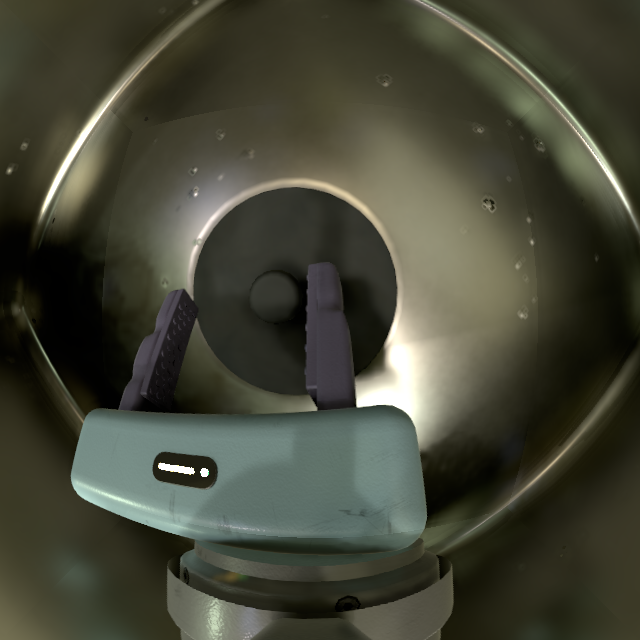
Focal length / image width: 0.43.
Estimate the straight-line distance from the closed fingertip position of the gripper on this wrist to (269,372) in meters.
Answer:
0.067

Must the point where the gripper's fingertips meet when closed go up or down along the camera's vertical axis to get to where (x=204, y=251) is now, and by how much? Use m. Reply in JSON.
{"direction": "up", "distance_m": 0.023}

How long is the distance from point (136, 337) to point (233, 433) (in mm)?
161

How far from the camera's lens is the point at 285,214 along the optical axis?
141 mm

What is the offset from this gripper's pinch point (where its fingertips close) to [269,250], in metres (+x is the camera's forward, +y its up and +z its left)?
(0.026, 0.020, 0.023)

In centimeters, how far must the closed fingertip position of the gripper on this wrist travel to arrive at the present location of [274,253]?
3.7

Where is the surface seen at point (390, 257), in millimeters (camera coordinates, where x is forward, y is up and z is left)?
(141, 33, -37)

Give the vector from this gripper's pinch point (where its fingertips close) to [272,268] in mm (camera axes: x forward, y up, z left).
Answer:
(27, 10, 21)

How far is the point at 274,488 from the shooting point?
4.8 centimetres

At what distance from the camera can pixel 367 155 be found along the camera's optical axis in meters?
0.136

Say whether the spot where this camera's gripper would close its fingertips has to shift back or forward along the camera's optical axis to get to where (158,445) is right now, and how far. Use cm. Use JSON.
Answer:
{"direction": "back", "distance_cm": 6.1}

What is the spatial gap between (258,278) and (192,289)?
6.3cm

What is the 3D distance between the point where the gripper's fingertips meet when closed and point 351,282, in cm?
3.2

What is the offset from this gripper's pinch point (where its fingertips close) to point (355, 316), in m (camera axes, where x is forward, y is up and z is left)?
(0.028, -0.016, -0.023)

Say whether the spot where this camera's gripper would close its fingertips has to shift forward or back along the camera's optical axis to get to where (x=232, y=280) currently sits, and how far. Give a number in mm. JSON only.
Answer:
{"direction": "forward", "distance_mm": 32}

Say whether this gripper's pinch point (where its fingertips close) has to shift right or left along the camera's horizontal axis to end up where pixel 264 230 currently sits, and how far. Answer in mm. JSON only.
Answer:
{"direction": "left", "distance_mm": 26}

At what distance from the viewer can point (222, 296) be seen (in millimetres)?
152

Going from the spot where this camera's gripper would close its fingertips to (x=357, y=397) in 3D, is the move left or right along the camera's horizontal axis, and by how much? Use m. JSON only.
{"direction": "right", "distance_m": 0.026}

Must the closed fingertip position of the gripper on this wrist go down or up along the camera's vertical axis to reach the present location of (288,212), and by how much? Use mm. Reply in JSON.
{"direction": "up", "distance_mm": 40}

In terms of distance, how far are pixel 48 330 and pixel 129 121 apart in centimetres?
21.5
